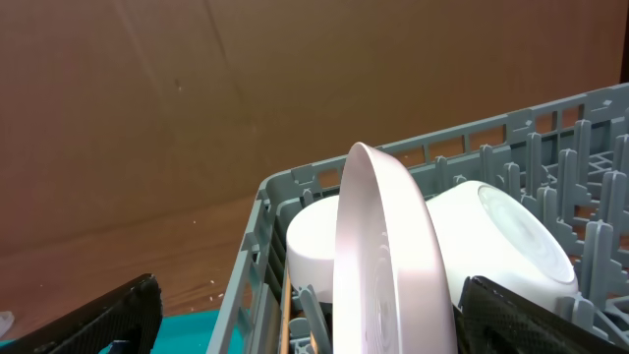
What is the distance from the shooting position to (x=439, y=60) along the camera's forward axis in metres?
0.55

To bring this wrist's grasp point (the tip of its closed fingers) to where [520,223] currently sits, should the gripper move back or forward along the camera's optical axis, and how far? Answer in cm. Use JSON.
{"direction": "forward", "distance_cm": 13.0}

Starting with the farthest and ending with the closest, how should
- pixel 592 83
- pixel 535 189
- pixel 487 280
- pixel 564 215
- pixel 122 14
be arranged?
pixel 592 83 > pixel 122 14 > pixel 535 189 > pixel 564 215 > pixel 487 280

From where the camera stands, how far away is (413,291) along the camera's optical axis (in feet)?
0.26

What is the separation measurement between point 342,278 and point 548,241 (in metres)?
0.15

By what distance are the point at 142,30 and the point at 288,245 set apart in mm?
471

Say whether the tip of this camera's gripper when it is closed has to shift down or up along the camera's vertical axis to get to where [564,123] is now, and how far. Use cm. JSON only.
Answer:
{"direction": "up", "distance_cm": 10.2}

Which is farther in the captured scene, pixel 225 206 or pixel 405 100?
pixel 225 206

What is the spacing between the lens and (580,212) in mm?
350

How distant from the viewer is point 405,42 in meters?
0.54

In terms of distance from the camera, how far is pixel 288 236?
0.30m

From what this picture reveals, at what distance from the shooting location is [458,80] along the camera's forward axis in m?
0.56

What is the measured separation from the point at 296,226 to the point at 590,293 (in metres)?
0.24

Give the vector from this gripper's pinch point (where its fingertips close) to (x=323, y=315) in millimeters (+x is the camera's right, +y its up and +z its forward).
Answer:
(11, -83, 175)

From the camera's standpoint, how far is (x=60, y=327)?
0.204 ft

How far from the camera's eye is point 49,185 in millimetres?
657

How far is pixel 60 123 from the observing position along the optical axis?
0.60 metres

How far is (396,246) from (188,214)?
628 mm

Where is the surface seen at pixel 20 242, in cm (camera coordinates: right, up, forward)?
(-66.3, -15.2, 71.9)

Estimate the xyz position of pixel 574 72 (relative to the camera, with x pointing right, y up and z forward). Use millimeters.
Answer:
(464, 183, 558)

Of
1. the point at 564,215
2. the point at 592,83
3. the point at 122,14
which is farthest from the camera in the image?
the point at 592,83

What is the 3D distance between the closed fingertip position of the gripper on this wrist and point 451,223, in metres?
0.16

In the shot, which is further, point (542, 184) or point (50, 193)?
point (50, 193)

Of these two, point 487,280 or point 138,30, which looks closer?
point 487,280

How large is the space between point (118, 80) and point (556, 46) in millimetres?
768

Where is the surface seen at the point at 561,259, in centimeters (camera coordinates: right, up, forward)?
(16.4, -5.5, 20.8)

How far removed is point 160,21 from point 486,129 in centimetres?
52.8
